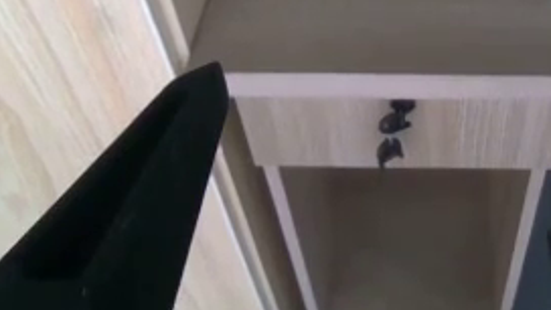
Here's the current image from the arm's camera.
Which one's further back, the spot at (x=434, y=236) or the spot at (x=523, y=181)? That's the spot at (x=434, y=236).
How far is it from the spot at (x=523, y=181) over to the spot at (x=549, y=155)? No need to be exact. About 3 in apart.
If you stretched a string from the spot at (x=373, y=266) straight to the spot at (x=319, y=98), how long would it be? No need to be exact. Straight line: 21 in.
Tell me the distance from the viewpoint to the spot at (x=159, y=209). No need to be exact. It's about 4 in away.
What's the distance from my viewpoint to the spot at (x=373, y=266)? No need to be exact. I'd say 41 in.
